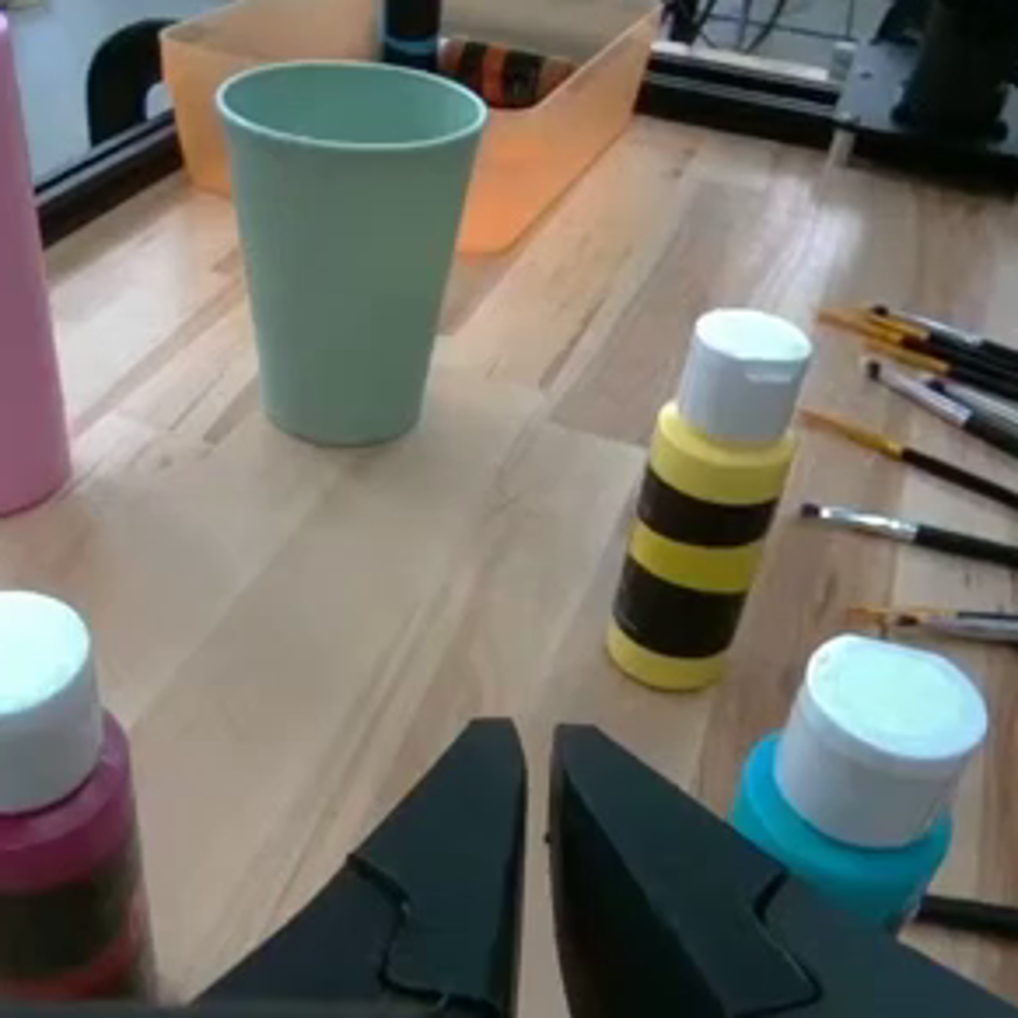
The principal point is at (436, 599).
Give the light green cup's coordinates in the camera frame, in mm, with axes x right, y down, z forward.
(-32, -104, 342)
